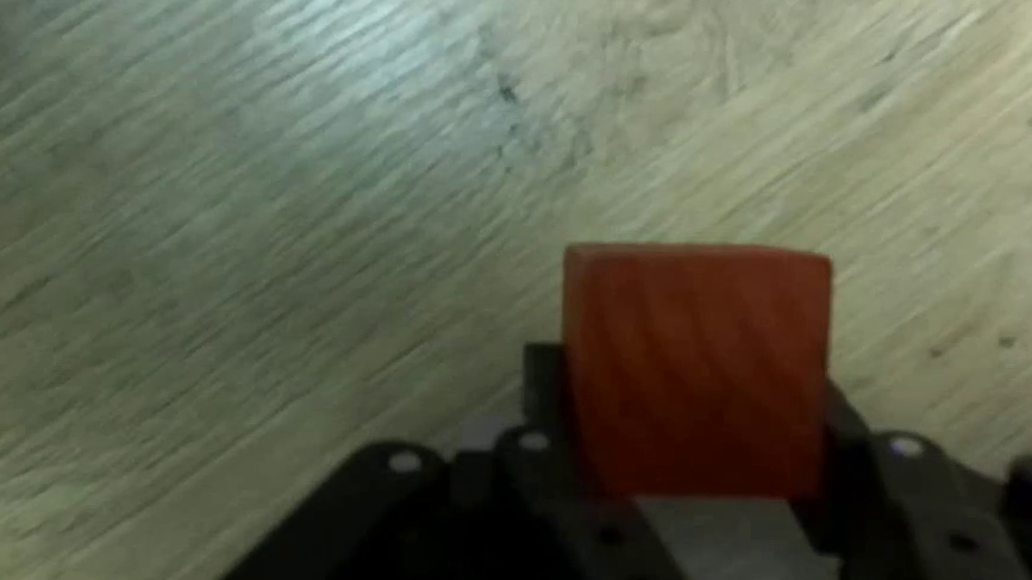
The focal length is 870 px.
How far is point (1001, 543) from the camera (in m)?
0.098
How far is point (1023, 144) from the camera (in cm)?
17.7
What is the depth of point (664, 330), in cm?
13.6
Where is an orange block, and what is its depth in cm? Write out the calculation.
Location: (699, 368)
Endpoints: (567, 368), (826, 374)
Span in the image = √((826 − 567)² + (374 − 368)²) = 259 px
Physical span ≈ 4.0 cm
Depth = focal length × physical span ÷ span in the image = 870 × 4.0 ÷ 259 = 13.4 cm
